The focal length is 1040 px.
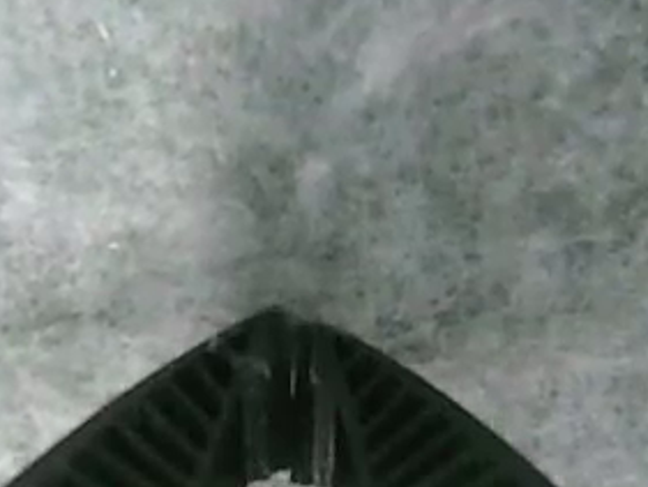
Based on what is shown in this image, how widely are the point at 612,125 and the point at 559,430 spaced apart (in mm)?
37

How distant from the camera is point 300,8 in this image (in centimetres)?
10.8

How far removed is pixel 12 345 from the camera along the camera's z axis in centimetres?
12.5

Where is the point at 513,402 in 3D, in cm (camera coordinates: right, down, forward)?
(2.2, 1.8, 12.4)

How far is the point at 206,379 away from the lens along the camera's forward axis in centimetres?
11.0

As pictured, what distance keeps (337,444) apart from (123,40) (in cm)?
4.8

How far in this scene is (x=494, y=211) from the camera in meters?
0.115

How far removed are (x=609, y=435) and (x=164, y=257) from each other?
0.183ft

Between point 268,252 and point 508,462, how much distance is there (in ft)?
0.117

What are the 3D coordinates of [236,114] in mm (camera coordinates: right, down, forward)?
(-10, -14, 113)

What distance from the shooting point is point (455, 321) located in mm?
120

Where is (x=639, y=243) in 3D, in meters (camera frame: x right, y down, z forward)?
(0.035, 0.000, 0.115)

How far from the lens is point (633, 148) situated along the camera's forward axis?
11.1 cm

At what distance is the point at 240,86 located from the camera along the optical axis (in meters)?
0.111

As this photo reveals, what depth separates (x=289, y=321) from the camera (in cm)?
12.0

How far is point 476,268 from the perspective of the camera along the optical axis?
117mm

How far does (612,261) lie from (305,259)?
0.112 ft
